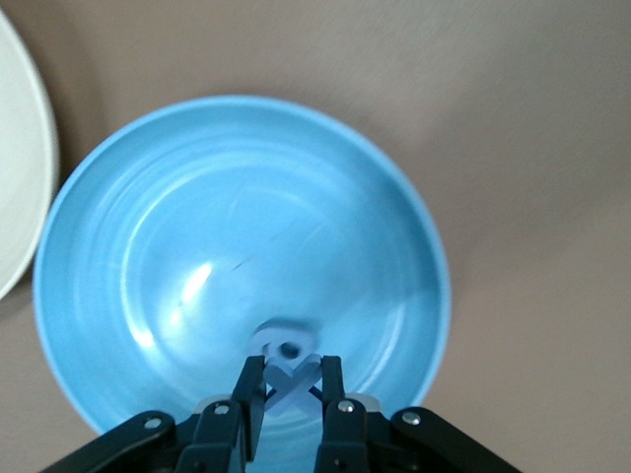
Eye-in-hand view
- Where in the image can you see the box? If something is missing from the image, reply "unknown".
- unknown
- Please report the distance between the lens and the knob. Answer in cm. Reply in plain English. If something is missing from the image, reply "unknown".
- unknown
- Report the depth value at pixel <547, 23>. Answer in cm. Reply in plain English.
- Close to 18.2 centimeters.
- what is distance of the blue letter to the camera
Answer in cm. Reply in plain English. If something is missing from the image, reply "unknown".
- It's roughly 20.4 centimeters from the lens.
- Pixel <429, 400> nearer to the lens than pixel <268, 130>?
- nope
